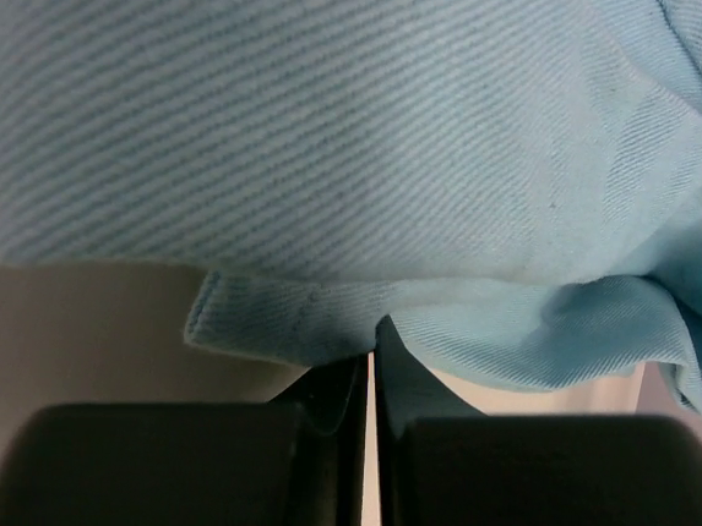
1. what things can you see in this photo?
light blue ribbed fabric, black gripper fingers, a pale surface
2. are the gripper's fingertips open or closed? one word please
closed
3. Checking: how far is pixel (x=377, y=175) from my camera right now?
Close to 87 millimetres.
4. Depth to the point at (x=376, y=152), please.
86 millimetres.
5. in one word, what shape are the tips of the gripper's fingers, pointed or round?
pointed
